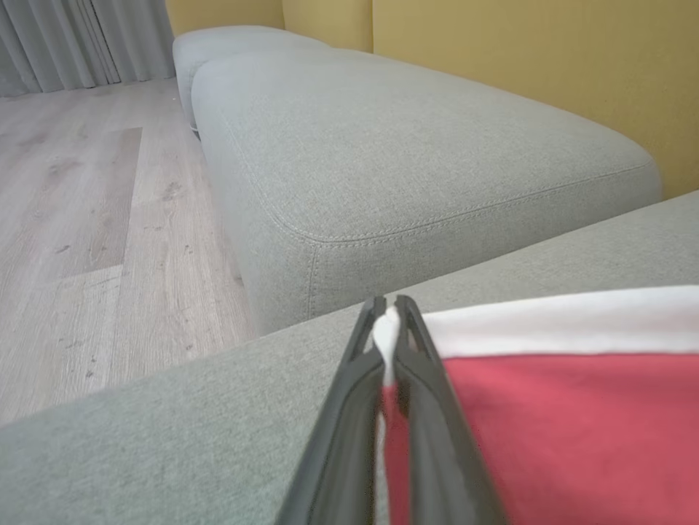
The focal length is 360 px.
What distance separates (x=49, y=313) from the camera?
76.5cm

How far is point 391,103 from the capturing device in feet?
1.744

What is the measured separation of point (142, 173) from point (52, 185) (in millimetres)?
288

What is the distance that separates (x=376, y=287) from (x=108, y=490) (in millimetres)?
232

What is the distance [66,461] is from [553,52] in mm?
828

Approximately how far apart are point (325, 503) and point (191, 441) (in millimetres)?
106

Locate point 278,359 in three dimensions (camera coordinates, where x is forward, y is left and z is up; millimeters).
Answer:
(168, 32, -45)

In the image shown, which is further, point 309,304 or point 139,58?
point 139,58

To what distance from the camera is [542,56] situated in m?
0.648

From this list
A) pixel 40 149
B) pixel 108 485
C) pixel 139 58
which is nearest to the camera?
pixel 108 485

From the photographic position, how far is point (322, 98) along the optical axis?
580mm

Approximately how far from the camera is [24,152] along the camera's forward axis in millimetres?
1603

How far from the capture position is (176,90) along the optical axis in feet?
8.152

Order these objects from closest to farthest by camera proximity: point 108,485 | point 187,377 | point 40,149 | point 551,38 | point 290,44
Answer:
1. point 108,485
2. point 187,377
3. point 551,38
4. point 290,44
5. point 40,149

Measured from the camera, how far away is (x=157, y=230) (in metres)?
1.010

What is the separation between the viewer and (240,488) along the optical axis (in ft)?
0.382

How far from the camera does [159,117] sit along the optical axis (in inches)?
76.91

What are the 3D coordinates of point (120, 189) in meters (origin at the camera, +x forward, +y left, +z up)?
(1.237, 0.741, 0.235)

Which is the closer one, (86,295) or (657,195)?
(657,195)

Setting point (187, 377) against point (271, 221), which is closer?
point (187, 377)

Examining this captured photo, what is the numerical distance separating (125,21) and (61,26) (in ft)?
1.285

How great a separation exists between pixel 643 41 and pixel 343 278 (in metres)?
0.586

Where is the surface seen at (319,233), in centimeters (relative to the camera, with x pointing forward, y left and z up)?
(32.7, 2.6, 2.5)
